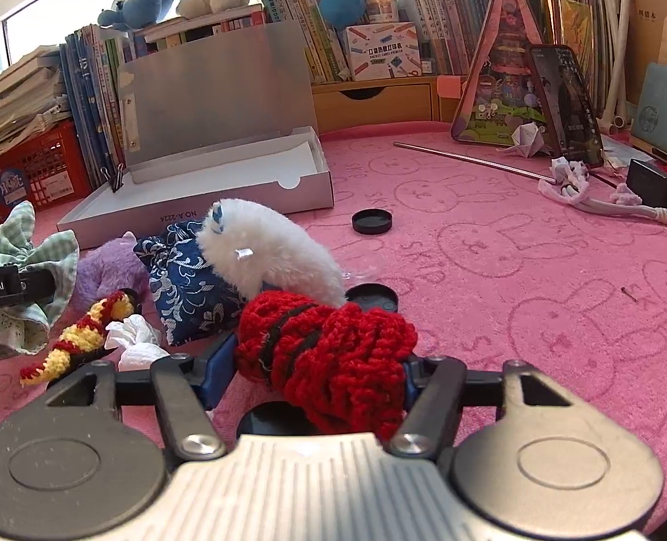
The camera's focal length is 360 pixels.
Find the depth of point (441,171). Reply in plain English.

About 15.3 in.

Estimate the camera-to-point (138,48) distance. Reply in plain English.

Approximately 17.8 in.

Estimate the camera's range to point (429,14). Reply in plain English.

Around 18.9 in.

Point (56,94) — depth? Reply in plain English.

It's roughly 16.3 in from the lens.

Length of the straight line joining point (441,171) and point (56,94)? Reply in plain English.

Approximately 23.7 in.

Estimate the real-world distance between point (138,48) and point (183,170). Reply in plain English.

Close to 9.4 in.

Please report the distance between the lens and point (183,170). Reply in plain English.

19.6 in.

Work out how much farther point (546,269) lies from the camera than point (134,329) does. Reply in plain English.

Point (546,269) is farther by 1.8 in.

